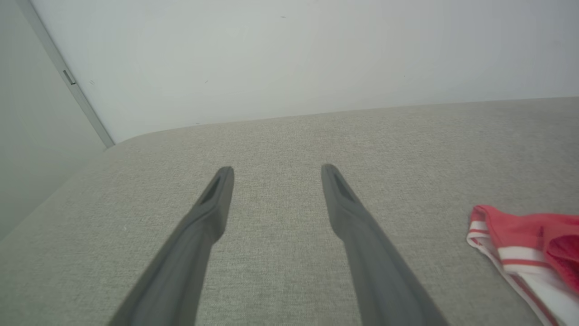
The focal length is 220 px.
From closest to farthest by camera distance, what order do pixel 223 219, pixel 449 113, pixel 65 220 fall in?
pixel 223 219 < pixel 65 220 < pixel 449 113

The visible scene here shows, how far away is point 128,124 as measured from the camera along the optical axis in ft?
2.10

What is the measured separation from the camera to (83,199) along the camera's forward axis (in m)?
0.28

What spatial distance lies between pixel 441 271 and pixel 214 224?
170mm

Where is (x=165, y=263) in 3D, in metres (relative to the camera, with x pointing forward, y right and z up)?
(0.062, -0.035, -0.030)

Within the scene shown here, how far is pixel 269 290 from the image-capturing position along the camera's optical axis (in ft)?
0.53

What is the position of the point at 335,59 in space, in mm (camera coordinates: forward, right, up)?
(528, 109, 231)

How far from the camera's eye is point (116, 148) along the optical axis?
1.361 ft

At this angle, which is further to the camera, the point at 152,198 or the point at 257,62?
the point at 257,62

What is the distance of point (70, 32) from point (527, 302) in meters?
0.86

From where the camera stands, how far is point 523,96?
1.850ft

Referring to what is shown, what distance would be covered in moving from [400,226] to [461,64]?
545 millimetres

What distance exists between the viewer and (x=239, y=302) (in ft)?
0.52

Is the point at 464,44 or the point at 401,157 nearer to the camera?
the point at 401,157

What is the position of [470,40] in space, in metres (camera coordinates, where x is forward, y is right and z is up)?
(0.495, 0.420, 0.269)

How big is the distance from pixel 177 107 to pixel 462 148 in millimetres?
635

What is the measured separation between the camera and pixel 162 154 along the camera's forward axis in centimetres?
34.9

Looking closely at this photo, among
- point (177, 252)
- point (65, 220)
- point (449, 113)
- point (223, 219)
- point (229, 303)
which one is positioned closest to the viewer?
point (177, 252)

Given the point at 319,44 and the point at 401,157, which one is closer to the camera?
the point at 401,157

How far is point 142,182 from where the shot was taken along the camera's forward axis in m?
0.29

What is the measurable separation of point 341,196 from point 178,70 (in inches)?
23.62

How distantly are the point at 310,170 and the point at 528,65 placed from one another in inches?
26.51

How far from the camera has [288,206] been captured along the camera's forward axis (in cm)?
22.4
